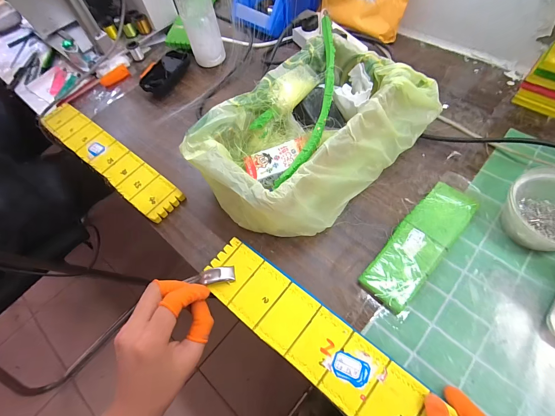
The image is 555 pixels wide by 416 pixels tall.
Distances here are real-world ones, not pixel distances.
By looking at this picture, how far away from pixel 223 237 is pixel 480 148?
1.278ft

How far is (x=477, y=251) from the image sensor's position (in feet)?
1.100

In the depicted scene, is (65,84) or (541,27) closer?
(541,27)

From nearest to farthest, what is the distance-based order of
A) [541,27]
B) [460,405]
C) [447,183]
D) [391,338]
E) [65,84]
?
1. [460,405]
2. [391,338]
3. [447,183]
4. [541,27]
5. [65,84]

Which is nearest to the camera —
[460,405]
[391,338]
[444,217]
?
[460,405]

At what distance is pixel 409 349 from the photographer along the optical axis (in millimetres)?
293

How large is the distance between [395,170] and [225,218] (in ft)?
0.835

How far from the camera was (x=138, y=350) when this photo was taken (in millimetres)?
250

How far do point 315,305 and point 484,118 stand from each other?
15.77 inches

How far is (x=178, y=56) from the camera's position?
0.558 m

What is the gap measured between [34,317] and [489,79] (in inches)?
59.98

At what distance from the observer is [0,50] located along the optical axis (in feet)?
2.224

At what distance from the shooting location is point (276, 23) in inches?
21.91

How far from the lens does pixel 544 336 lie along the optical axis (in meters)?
0.284

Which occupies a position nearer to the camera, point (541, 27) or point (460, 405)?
point (460, 405)

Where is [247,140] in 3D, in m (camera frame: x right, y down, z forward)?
(-0.039, -0.088, 0.362)

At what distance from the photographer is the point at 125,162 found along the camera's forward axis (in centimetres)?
44.2

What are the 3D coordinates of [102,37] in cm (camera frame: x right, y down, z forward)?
(-34.0, -33.2, 54.2)

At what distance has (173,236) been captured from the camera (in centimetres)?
38.7

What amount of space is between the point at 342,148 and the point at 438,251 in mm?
167

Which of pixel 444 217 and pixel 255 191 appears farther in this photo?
pixel 444 217

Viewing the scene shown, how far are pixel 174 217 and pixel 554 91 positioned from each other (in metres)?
0.585

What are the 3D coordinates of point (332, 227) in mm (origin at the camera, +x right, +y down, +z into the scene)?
(73, 26, 369)
